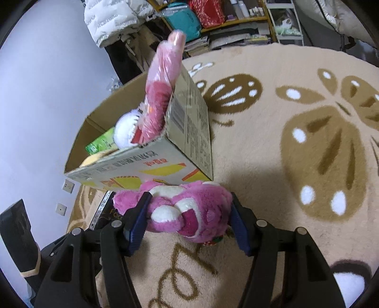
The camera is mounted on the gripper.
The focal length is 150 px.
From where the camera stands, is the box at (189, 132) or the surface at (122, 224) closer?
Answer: The surface at (122, 224)
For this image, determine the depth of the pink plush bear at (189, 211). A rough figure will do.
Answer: 9 cm
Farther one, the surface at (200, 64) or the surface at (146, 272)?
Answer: The surface at (200, 64)
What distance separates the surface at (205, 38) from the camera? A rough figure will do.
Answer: 79 cm
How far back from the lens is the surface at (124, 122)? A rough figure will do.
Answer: 20 cm
